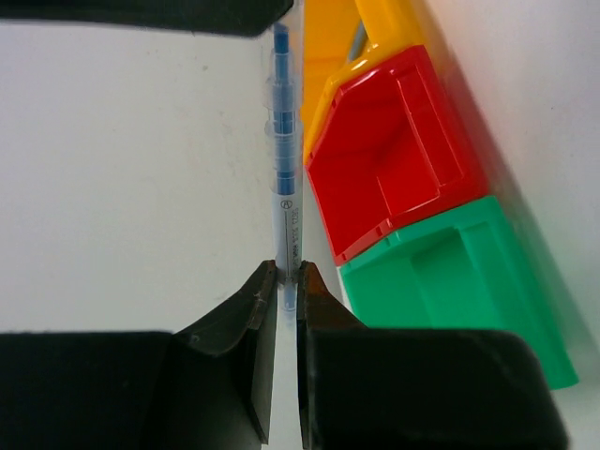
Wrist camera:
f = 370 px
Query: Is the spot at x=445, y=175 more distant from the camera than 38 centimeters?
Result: Nope.
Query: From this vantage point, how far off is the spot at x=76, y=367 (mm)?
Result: Approximately 33 millimeters.
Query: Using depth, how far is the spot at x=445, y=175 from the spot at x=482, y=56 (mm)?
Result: Approximately 84 millimeters.
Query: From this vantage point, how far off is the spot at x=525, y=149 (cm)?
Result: Approximately 22.9 centimeters.
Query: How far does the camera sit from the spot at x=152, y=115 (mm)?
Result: Approximately 602 millimeters.
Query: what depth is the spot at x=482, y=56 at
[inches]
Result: Approximately 9.6 inches.
